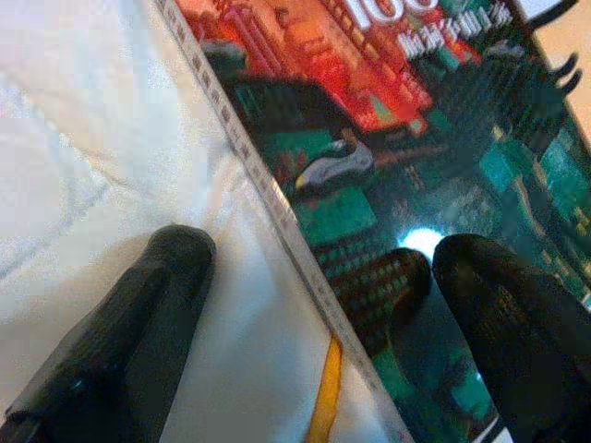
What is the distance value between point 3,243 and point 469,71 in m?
0.15

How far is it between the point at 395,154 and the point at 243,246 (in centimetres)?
5.3

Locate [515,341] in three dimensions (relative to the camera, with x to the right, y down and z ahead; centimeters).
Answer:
(3.9, 2.1, 6.7)

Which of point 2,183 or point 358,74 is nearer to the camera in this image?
point 2,183

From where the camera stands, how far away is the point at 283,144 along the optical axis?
0.10 m

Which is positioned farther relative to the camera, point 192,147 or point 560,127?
point 560,127

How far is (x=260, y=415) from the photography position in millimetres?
95

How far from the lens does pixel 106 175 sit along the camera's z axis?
96mm

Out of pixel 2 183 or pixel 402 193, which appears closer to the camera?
pixel 2 183

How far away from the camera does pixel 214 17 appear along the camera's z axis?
4.08 inches

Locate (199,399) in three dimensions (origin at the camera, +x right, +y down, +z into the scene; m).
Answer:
(-0.024, 0.042, 0.090)

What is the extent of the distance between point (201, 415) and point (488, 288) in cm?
7.1

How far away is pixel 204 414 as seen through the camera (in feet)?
0.29

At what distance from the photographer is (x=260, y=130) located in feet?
0.34

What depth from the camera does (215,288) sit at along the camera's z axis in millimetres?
98

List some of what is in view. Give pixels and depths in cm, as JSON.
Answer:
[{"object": "white sheet", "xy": [83, 138], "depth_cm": 9.5}, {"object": "book", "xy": [388, 166], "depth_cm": 11.1}]

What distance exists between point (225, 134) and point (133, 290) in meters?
0.06

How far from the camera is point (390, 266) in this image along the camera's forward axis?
0.11 metres
